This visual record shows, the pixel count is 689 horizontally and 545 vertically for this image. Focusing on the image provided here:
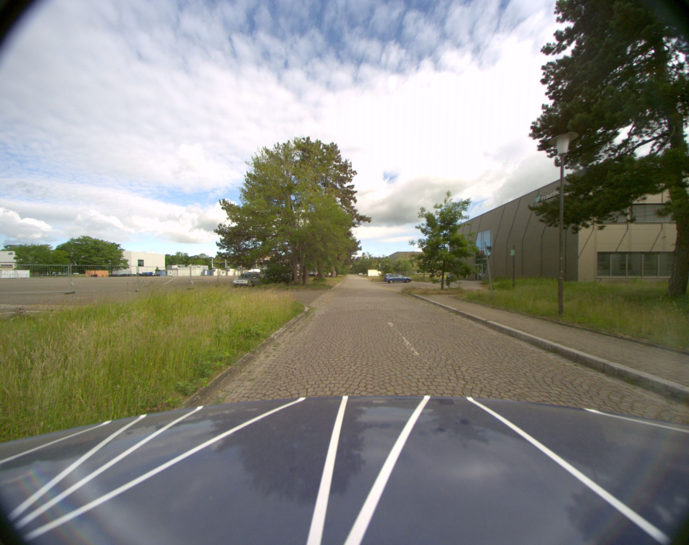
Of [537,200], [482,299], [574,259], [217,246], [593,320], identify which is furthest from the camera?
[217,246]

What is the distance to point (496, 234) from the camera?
32264 mm

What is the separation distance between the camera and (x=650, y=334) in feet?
17.6

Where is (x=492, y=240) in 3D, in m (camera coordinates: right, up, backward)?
(20.17, 4.83, -33.35)

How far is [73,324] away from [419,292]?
1610 cm

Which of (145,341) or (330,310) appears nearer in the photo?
(145,341)

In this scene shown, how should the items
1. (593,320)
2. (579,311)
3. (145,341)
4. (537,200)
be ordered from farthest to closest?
(537,200)
(579,311)
(593,320)
(145,341)

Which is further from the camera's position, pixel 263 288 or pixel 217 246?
pixel 217 246

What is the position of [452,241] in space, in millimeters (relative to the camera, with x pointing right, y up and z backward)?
(7564, 2373, -17115)

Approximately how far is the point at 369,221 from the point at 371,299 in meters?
22.2

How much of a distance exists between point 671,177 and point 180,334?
47.3ft

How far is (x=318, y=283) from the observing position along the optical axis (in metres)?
26.6

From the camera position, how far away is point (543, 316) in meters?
7.79

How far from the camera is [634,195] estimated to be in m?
7.78

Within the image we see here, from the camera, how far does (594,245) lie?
20.4m

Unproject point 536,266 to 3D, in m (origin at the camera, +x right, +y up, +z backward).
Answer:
(19.89, 0.93, -25.30)

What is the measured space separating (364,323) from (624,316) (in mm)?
7729

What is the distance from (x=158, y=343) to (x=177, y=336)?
385 millimetres

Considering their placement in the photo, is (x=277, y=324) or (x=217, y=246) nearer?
(x=277, y=324)

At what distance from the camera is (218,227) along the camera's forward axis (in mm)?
27290

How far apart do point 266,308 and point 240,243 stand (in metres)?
23.1

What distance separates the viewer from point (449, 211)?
1827 cm

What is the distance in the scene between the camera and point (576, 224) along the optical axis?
35.2ft
